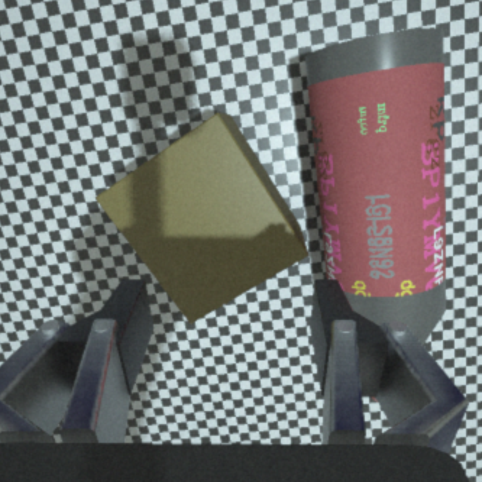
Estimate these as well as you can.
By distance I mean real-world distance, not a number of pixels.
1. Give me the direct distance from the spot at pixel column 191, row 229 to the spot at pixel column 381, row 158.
10.2 cm
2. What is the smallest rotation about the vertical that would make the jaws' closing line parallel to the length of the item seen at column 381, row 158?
82 degrees
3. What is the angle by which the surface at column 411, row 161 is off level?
13 degrees
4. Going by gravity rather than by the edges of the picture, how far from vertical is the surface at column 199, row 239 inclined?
90 degrees
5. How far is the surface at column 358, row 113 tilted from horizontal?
27 degrees
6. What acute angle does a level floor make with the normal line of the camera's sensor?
72 degrees
